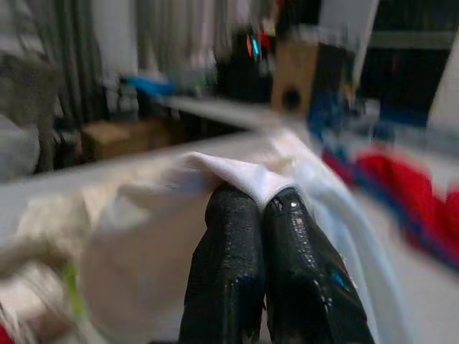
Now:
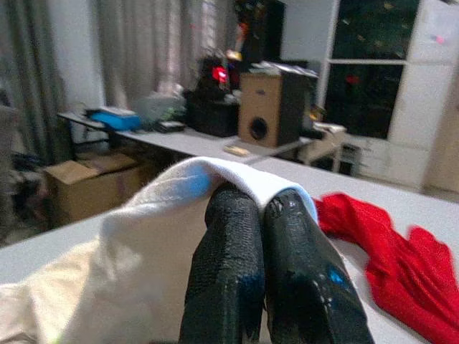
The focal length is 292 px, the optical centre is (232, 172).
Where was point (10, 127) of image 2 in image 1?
[53, 82]
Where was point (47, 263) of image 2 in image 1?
[89, 188]
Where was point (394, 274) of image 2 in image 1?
[432, 225]
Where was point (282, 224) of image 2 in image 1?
on the gripper
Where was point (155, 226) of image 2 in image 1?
moved
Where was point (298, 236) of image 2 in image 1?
on the gripper
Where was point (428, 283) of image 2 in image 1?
out of view
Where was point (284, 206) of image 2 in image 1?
on the gripper
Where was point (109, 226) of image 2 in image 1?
on the gripper
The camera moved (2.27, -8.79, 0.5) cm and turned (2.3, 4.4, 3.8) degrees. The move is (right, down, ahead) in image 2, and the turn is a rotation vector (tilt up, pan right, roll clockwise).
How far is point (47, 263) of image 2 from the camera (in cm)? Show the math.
Match in image 1: (89, 188)
Lens distortion: small
With the camera's turn undone = (89, 188) rotated by (-2.3, -4.4, -3.8) degrees = (61, 211)
Disparity in y = 211 - 263 = -52 px
Pixels from centre = 211 - 172 = 39 px
Depth = (focal length * move down - pixels from centre * move ahead) / disparity = (292 * (-8.79) - 39 * 0.5) / (-52) = (-2566.68 - 19.5) / (-52) = -2586.18 / (-52) = 49.7 cm
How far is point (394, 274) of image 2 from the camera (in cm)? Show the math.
Match in image 1: (432, 225)
Lens distortion: small
With the camera's turn undone = (432, 225) rotated by (-2.3, -4.4, -3.8) degrees = (405, 222)
Disparity in y = 222 - 274 = -52 px
Pixels from centre = 222 - 172 = 50 px
Depth = (focal length * move down - pixels from centre * move ahead) / disparity = (292 * (-8.79) - 50 * 0.5) / (-52) = (-2566.68 - 25) / (-52) = -2591.68 / (-52) = 49.8 cm
